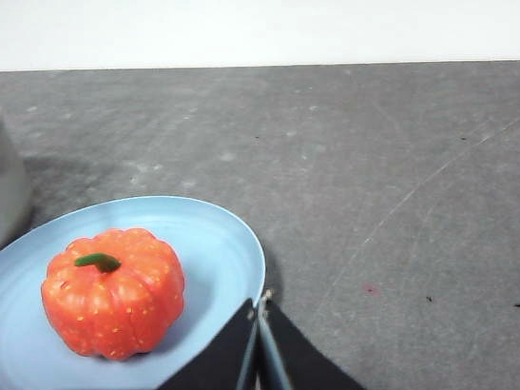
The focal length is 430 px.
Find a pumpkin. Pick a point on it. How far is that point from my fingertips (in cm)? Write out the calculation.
Where the fingertips would meet: at (258, 309), depth ≈ 13.4 cm
Pumpkin: at (112, 289), depth ≈ 23.1 cm
Forward = object depth - fingertip depth = 23.1 - 13.4 = 9.7 cm
Right of the fingertips ≈ -7.8 cm
Down from the fingertips ≈ 0.8 cm
Straight-line distance = √(forward² + right² + down²) = √(9.7² + (-7.8)² + 0.8²) = 12.5 cm
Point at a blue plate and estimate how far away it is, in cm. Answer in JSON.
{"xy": [9, 359], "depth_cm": 25.9}
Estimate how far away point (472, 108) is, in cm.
51.1
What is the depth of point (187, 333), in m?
0.268
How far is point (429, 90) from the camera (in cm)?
57.1
